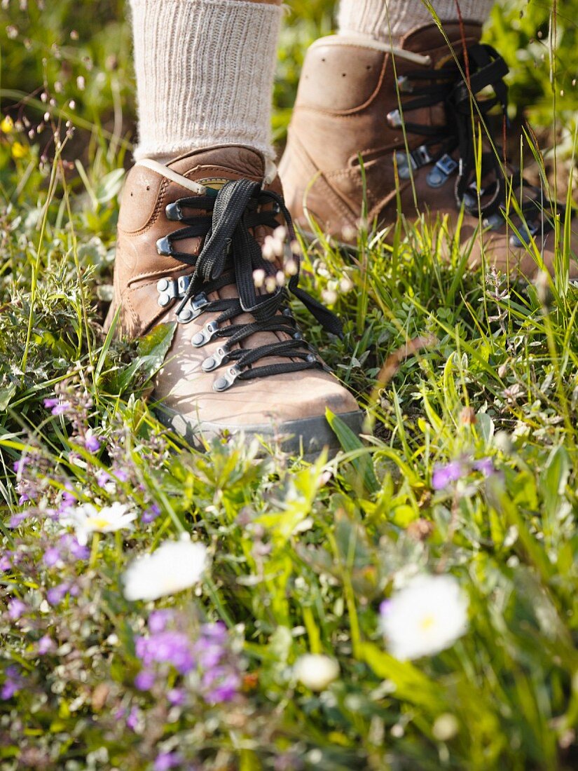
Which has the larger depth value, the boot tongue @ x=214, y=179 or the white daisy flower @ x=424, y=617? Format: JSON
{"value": "boot tongue"}
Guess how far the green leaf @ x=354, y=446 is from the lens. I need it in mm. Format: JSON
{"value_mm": 548}
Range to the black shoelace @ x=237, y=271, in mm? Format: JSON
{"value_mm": 618}
